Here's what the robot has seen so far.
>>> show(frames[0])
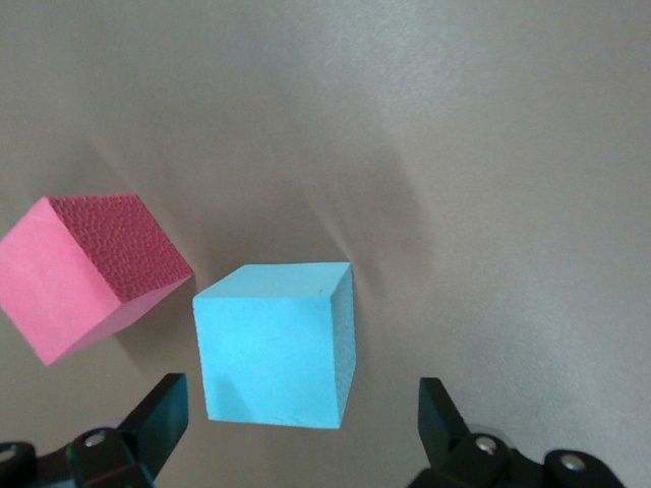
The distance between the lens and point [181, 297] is 9 inches.
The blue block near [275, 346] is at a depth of 6 inches.
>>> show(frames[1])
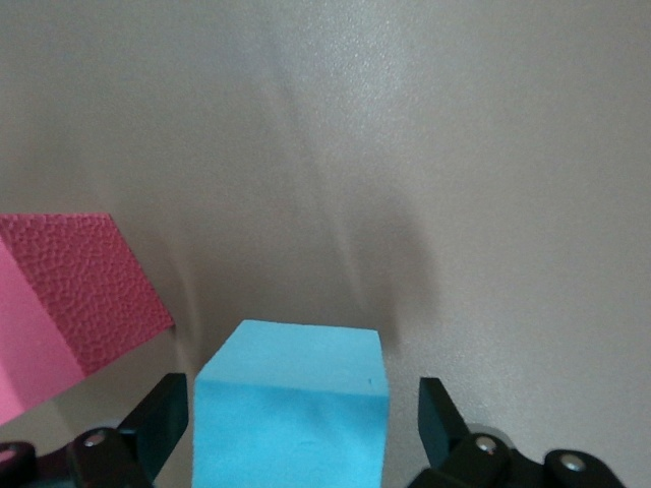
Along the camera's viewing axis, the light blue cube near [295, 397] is 5 inches out.
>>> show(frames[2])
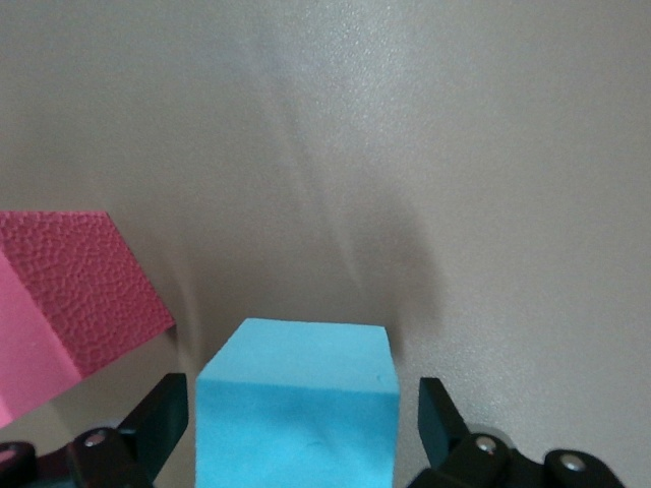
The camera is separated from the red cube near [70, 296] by 5 inches.
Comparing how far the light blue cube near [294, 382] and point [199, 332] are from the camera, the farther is point [199, 332].
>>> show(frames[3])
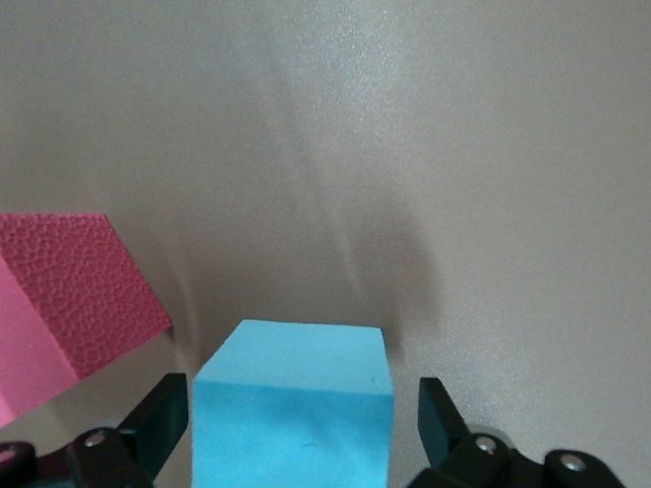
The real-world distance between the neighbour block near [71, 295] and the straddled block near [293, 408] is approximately 3 inches.
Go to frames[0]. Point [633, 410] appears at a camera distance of 8 inches.
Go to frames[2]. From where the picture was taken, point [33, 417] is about 7 inches away.
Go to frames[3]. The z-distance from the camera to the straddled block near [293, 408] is 5 inches.
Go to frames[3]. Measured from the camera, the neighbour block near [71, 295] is 5 inches away.
